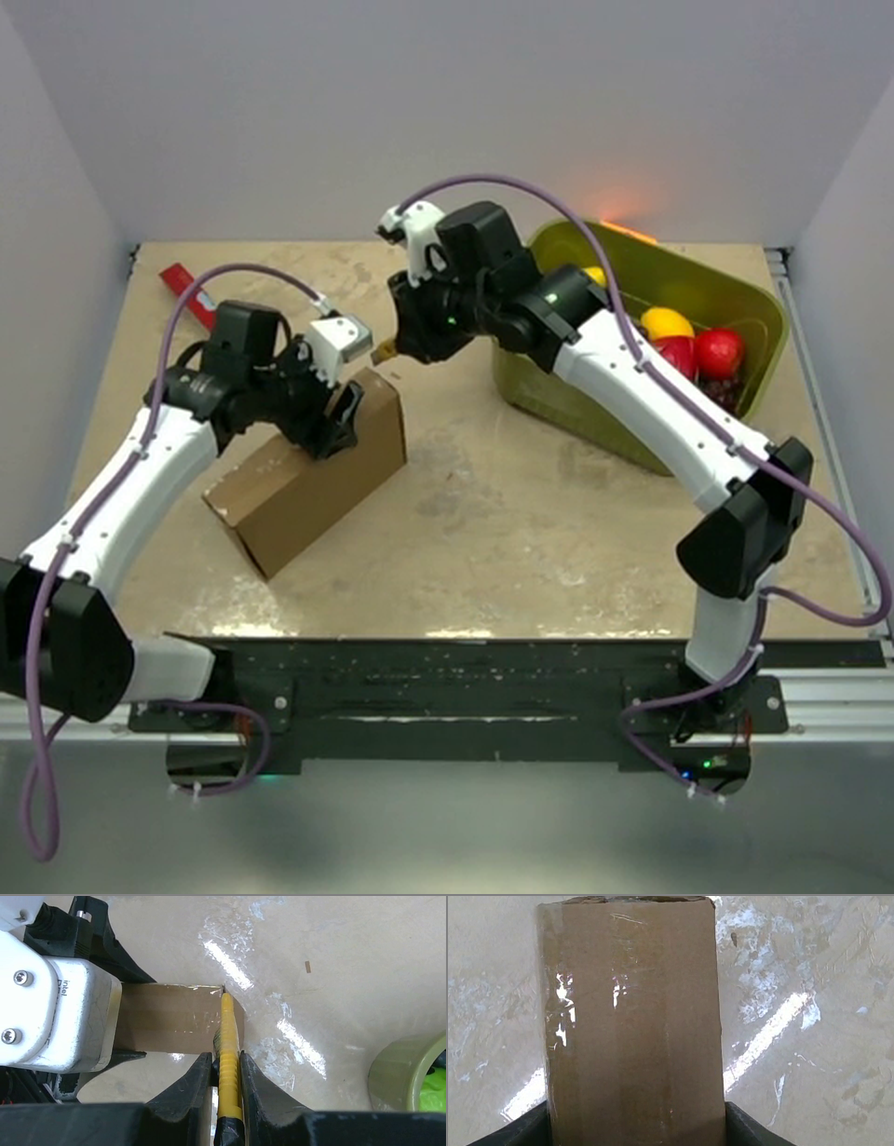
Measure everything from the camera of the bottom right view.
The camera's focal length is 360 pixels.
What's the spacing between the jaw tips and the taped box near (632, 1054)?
36 mm
